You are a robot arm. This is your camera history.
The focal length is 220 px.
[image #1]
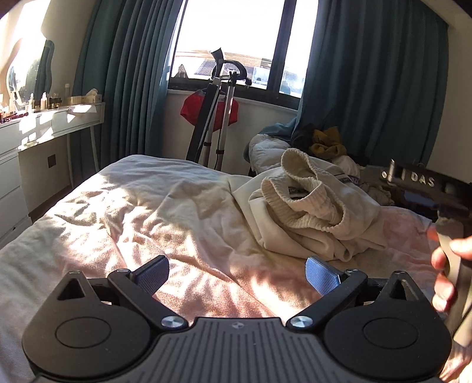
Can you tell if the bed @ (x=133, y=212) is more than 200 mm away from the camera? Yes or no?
Yes

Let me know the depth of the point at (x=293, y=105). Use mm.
1508 mm

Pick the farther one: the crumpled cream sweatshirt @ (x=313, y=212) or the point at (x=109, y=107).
The point at (x=109, y=107)

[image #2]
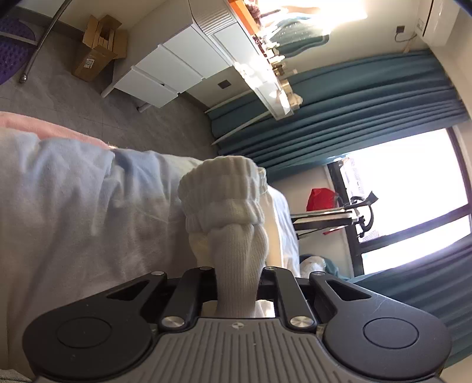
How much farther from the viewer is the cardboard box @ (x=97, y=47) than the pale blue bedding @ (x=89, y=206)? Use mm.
507 mm

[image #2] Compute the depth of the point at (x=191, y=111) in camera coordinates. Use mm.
1759 mm

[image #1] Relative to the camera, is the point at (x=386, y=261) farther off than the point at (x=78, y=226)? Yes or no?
Yes

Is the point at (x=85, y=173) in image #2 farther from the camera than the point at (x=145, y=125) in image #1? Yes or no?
No

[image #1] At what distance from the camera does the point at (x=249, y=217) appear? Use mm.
422 mm

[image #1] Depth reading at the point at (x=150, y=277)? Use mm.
109 mm

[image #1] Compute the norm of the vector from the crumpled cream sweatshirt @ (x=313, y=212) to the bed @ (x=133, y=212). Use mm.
306 mm

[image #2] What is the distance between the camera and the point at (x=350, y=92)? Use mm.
1563 mm

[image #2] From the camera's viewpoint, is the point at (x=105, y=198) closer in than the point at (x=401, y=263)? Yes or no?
Yes

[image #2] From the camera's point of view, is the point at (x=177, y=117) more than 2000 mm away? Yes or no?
No

